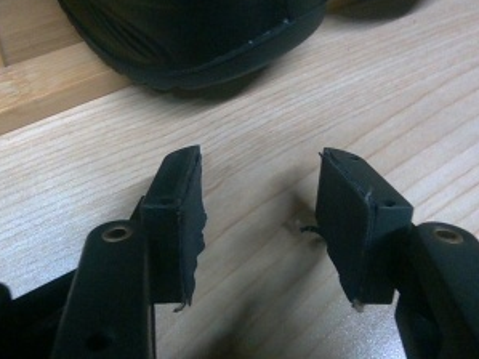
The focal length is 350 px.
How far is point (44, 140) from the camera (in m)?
0.12
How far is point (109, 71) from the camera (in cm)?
12.8
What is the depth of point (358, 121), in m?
0.13
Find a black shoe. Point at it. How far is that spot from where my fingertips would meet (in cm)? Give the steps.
Where the fingertips would meet: pixel (260, 173), depth ~ 11.2 cm
Black shoe: pixel (185, 31), depth ~ 9.6 cm
Forward = object depth - fingertip depth = 9.6 - 11.2 = -1.6 cm
Right of the fingertips ~ -2.2 cm
Down from the fingertips ~ -4.0 cm
Distance = sqrt(forward**2 + right**2 + down**2) = sqrt((-1.6)**2 + (-2.2)**2 + (-4.0)**2) = 4.8 cm
